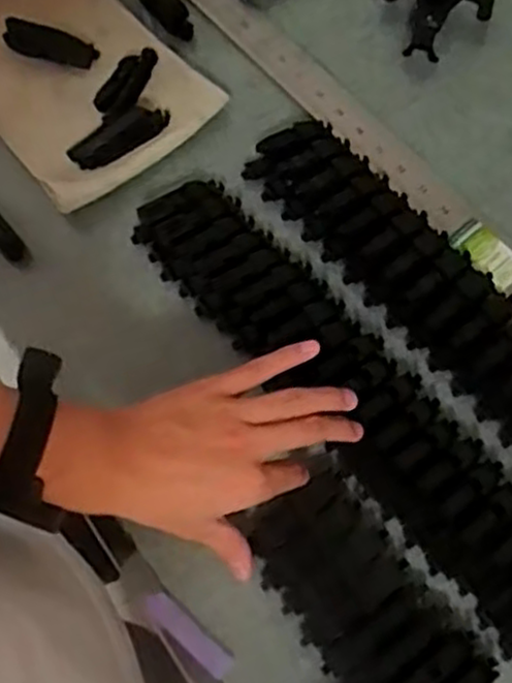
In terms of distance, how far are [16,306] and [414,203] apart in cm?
33.3

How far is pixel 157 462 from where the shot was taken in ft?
1.445

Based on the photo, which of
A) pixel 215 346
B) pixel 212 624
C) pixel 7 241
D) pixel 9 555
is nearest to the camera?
pixel 9 555

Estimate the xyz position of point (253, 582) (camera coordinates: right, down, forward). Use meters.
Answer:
(-0.001, 0.160, 0.512)

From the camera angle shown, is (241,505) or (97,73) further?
(97,73)

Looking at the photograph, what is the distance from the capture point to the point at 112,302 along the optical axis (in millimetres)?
613

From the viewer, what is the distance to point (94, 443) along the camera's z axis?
436 millimetres

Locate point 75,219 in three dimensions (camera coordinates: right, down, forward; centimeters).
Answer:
(-14.9, -10.2, 64.0)

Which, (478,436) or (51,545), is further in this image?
(478,436)

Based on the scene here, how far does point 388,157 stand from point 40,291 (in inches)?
12.12

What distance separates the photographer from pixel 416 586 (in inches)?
19.74

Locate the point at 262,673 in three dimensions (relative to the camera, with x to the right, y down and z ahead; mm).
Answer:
(5, 214, 496)

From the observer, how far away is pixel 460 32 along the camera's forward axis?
2.222 feet

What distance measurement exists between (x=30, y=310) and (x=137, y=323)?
0.304 feet

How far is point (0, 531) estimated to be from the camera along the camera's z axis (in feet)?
1.542

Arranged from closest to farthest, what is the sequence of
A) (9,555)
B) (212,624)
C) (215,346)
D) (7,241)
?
(9,555)
(212,624)
(215,346)
(7,241)

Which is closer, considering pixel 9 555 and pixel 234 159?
pixel 9 555

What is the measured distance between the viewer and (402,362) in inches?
21.89

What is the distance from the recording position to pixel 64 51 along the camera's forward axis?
67.0cm

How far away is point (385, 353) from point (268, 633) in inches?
8.40

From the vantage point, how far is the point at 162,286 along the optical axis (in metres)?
0.604

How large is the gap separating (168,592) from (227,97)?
1.330ft

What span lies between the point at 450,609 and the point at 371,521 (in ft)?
0.251
